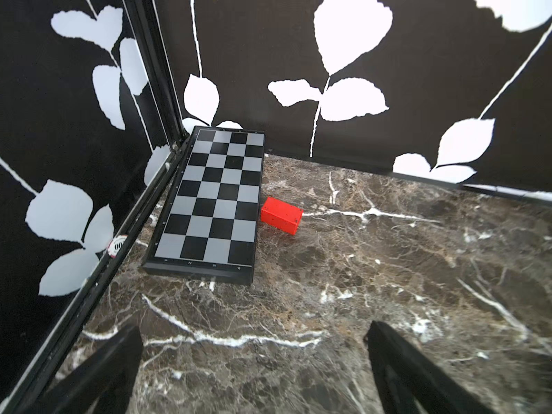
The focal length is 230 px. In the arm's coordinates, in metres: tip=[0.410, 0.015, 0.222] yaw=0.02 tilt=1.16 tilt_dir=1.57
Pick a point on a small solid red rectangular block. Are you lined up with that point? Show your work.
Small solid red rectangular block: at (282, 215)
Where the gripper would land if lowered straight down: (242, 377)
Offset right in the image ≈ 0.053 m
Offset up in the image ≈ 0.181 m
Image right, in the arm's axes = (cos(yaw), sin(yaw)) = (cos(0.02), sin(0.02)) = (1.000, 0.020)
Image up, in the arm's axes = (-sin(yaw), cos(yaw)) = (-0.020, 1.000)
Move = offset right × image right + offset up × image up = 0.053 × (1.000, 0.020) + 0.181 × (-0.020, 1.000) = (0.049, 0.182) m
Target = tip + move = (0.410, 0.015) + (0.049, 0.182) = (0.459, 0.197) m
Distance to move = √(0.049² + 0.182²) = 0.188 m
Lined up (within 0.02 m)? 0.188 ≥ 0.02, so no
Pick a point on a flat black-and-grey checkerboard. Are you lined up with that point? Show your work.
Flat black-and-grey checkerboard: at (212, 200)
Where the gripper would land if lowered straight down: (242, 377)
Offset right in the image ≈ -0.052 m
Offset up in the image ≈ 0.205 m
Image right, in the arm's axes = (cos(yaw), sin(yaw)) = (cos(0.02), sin(0.02)) = (1.000, 0.020)
Image up, in the arm's axes = (-sin(yaw), cos(yaw)) = (-0.020, 1.000)
Move = offset right × image right + offset up × image up = -0.052 × (1.000, 0.020) + 0.205 × (-0.020, 1.000) = (-0.056, 0.204) m
Target = tip + move = (0.410, 0.015) + (-0.056, 0.204) = (0.354, 0.219) m
Distance to move = √((-0.056)² + 0.204²) = 0.212 m
Lined up (within 0.02 m)? 0.212 ≥ 0.02, so no
